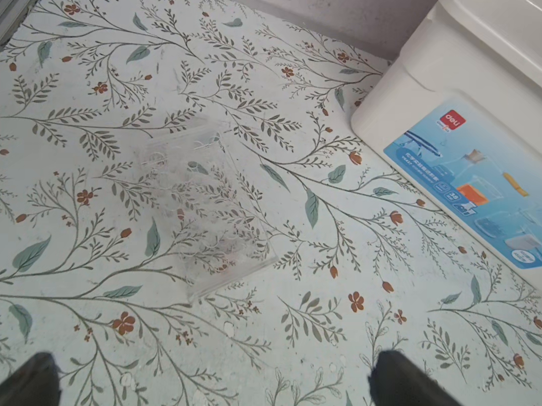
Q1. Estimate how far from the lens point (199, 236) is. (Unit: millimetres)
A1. From the viewpoint of this photo, point (199, 236) is 303 mm away.

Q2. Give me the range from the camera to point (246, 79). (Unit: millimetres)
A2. The estimated depth of point (246, 79) from the camera is 390 mm.

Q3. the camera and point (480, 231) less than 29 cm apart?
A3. nope

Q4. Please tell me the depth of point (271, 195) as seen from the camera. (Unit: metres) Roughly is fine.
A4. The depth of point (271, 195) is 0.35 m.

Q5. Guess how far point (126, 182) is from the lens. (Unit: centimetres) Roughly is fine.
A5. The estimated depth of point (126, 182) from the camera is 30 cm.

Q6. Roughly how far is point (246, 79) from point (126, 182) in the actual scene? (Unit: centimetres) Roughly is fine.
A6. The Euclidean distance from point (246, 79) to point (126, 182) measures 18 cm.

